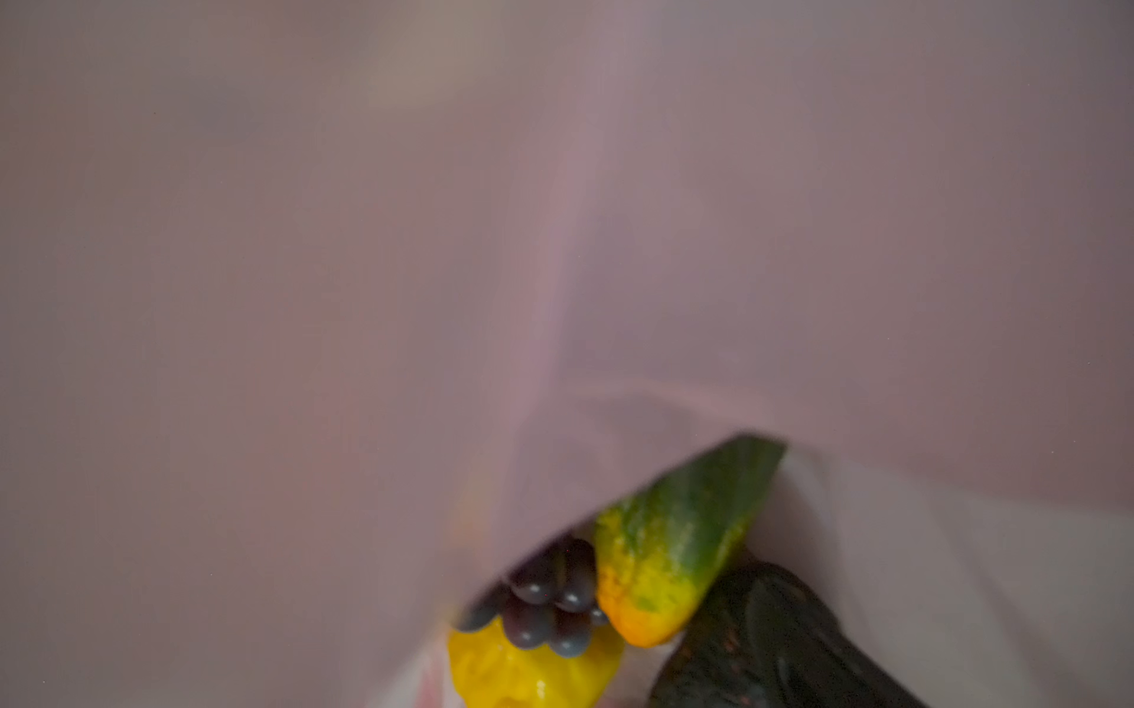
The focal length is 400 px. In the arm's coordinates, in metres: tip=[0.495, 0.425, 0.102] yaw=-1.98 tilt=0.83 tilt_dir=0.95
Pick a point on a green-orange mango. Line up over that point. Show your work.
Green-orange mango: pixel (675, 552)
Spot straight below the gripper: (643, 526)
Offset right in the picture ≈ 0.009 m
Offset up in the picture ≈ -0.005 m
Picture right, in the arm's axes = (cos(yaw), sin(yaw)) = (cos(-1.98), sin(-1.98)) = (-0.398, -0.917)
Picture up, in the arm's axes = (-sin(yaw), cos(yaw)) = (0.917, -0.398)
Move = offset right × picture right + offset up × picture up = 0.009 × (-0.398, -0.917) + (-0.005) × (0.917, -0.398) = (-0.008, -0.006) m
Goal = tip + move = (0.495, 0.425) + (-0.008, -0.006) = (0.487, 0.419) m
Distance to move = √((-0.008)² + (-0.006)²) = 0.010 m
Lined up already (within 0.02 m)? 0.010 < 0.02, so yes
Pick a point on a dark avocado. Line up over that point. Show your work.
Dark avocado: pixel (766, 643)
Spot straight below the gripper: (643, 526)
Offset right in the picture ≈ 0.039 m
Offset up in the picture ≈ 0.001 m
Picture right, in the arm's axes = (cos(yaw), sin(yaw)) = (cos(-1.98), sin(-1.98)) = (-0.398, -0.917)
Picture up, in the arm's axes = (-sin(yaw), cos(yaw)) = (0.917, -0.398)
Move = offset right × picture right + offset up × picture up = 0.039 × (-0.398, -0.917) + 0.001 × (0.917, -0.398) = (-0.015, -0.036) m
Goal = tip + move = (0.495, 0.425) + (-0.015, -0.036) = (0.480, 0.389) m
Distance to move = √((-0.015)² + (-0.036)²) = 0.039 m
Lined up already (within 0.02 m)? 0.039 ≥ 0.02, so no
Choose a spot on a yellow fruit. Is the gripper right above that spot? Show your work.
Yellow fruit: pixel (521, 674)
Spot straight below the gripper: (643, 526)
Offset right in the picture ≈ -0.034 m
Offset up in the picture ≈ -0.068 m
Picture right, in the arm's axes = (cos(yaw), sin(yaw)) = (cos(-1.98), sin(-1.98)) = (-0.398, -0.917)
Picture up, in the arm's axes = (-sin(yaw), cos(yaw)) = (0.917, -0.398)
Move = offset right × picture right + offset up × picture up = -0.034 × (-0.398, -0.917) + (-0.068) × (0.917, -0.398) = (-0.049, 0.058) m
Goal = tip + move = (0.495, 0.425) + (-0.049, 0.058) = (0.446, 0.483) m
Distance to move = √((-0.049)² + 0.058²) = 0.076 m
Lined up (within 0.02 m)? 0.076 ≥ 0.02, so no
